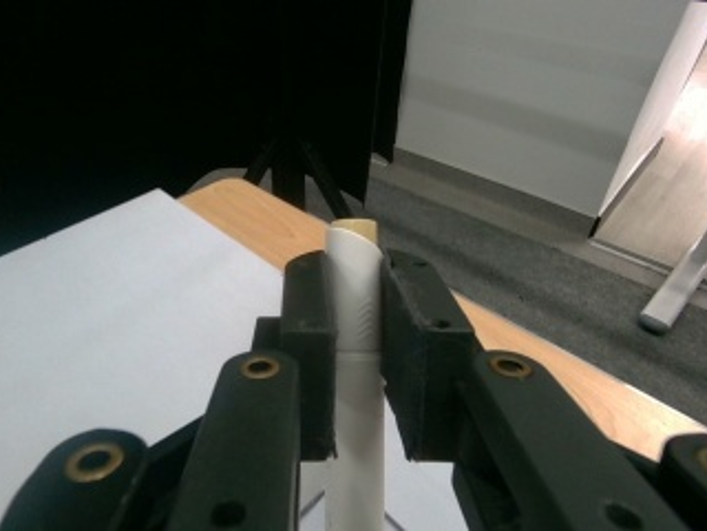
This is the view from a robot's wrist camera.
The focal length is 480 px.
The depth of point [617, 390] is 0.35 m.
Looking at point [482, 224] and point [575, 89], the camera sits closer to point [575, 89].
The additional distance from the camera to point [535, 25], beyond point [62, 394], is 1.05 m.
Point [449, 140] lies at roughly 1.70 m from the camera.
